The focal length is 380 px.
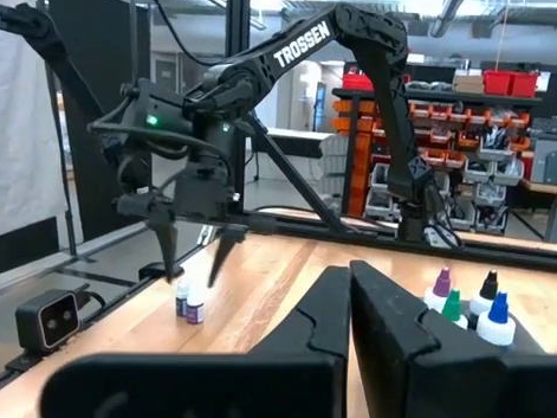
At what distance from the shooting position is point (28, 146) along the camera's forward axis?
2197 mm

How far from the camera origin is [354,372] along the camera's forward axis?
37.9cm

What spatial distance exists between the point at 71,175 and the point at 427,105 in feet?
7.262

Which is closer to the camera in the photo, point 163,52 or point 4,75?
point 4,75

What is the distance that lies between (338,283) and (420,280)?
0.552 metres

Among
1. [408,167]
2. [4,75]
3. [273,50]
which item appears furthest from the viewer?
[4,75]

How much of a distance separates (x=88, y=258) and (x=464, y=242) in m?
2.502

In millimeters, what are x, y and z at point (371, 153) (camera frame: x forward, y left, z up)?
(2482, -620, 367)

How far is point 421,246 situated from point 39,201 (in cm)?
230.5

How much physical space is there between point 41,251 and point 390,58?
2509 mm

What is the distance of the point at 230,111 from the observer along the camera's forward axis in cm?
45.6

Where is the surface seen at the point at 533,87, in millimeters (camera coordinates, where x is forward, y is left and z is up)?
(1895, -1350, 646)

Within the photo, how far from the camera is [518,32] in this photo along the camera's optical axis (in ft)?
12.916

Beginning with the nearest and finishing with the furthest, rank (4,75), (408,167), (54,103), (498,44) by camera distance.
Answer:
(408,167), (4,75), (54,103), (498,44)

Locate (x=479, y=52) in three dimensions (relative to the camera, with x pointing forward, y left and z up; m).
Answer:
(4.124, -2.280, 1.773)

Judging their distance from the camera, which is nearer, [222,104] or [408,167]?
[222,104]

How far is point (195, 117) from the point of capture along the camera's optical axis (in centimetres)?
45.5

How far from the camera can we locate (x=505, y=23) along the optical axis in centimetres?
391.8

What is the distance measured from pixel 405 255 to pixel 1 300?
2.310m

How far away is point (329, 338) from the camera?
0.063 m

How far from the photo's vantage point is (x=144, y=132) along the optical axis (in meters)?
0.421

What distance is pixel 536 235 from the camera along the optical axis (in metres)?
2.438

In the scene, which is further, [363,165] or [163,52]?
[163,52]
